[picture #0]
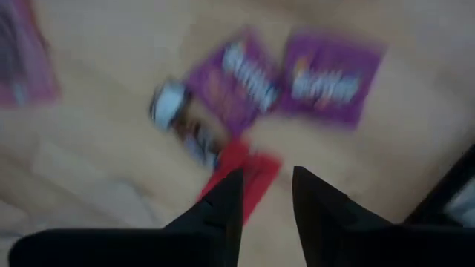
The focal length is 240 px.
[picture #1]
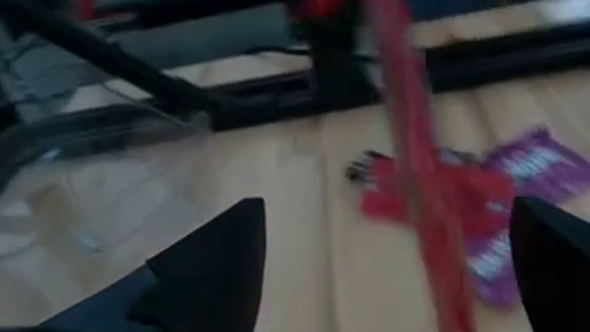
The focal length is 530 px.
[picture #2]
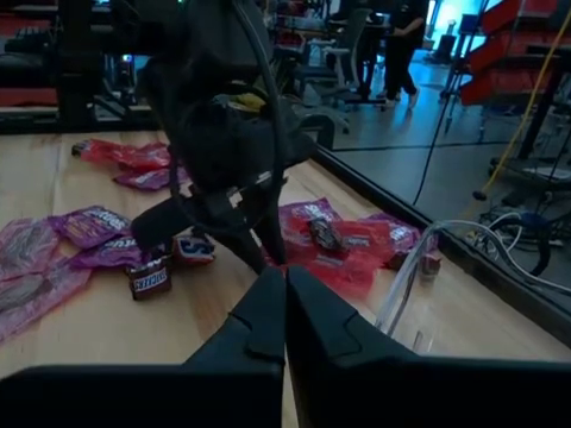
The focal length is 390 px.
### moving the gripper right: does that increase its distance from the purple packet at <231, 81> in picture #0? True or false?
True

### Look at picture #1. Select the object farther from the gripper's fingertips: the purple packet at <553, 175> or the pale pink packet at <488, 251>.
The purple packet

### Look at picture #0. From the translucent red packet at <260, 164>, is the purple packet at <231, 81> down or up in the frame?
Up

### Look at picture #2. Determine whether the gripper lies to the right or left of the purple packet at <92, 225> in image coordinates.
Right

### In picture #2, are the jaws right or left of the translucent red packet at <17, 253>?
Right

